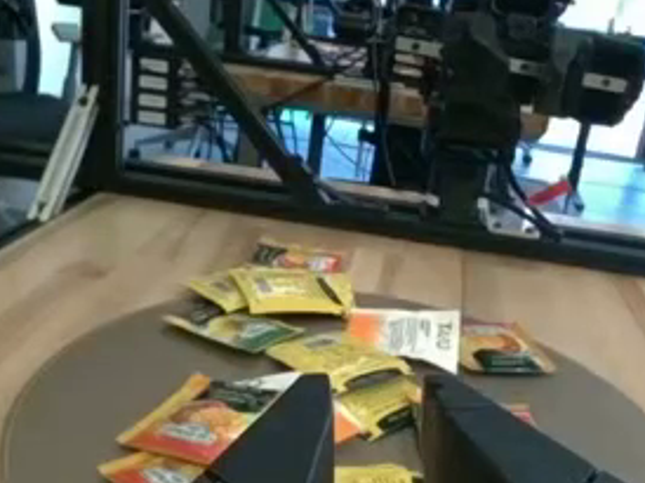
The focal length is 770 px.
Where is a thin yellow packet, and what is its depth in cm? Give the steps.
Position in the image: (283, 290)
Edges: (241, 292), (351, 292)
Apparent size = 351 − 241 = 110 px
Actual size ≈ 8.5 cm
Depth = focal length × actual size / apparent size = 770 × 8.5 / 110 = 59.5 cm
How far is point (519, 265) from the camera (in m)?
0.73
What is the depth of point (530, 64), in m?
0.56
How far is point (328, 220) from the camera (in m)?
0.77
